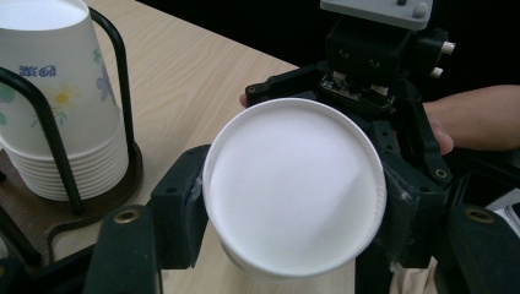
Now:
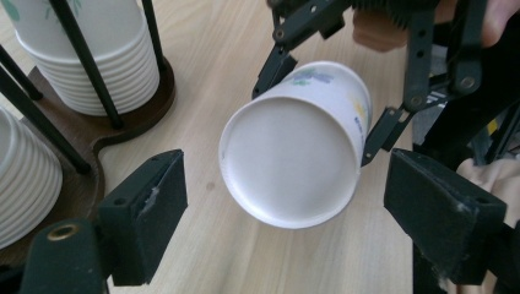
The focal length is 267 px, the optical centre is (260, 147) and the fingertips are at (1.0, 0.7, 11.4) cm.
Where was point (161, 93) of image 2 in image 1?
[127, 179]
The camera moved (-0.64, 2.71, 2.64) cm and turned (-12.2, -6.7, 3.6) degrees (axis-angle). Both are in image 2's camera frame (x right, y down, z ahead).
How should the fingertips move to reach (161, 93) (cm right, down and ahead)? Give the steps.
In image 1: (127, 179)
Lens distortion: small
Without the rotation = (127, 179) rotated by (12.2, 6.7, -3.6) degrees = (165, 129)
Disparity in y = 129 - 93 = 36 px
Pixels from centre = 129 - 147 = -18 px
Depth = (focal length * move down - pixels from centre * move ahead) / disparity = (267 * 2.71 - (-18) * 2.64) / 36 = (723.57 - (-47.52)) / 36 = 771.09 / 36 = 21.4 cm
Right of the camera = (x - centre x) * depth / focal length = (161 - 260) * 21.4 / 267 = -7.9 cm
Down from the camera = (y - centre y) * depth / focal length = (93 - 147) * 21.4 / 267 = -4.3 cm
Offset = (right, down, depth) - fingertips = (-7.9, -4.3, 21.4) - (1.0, 0.7, 11.4) = (-8.9, -5.0, 10.0) cm
Between the fingers? no
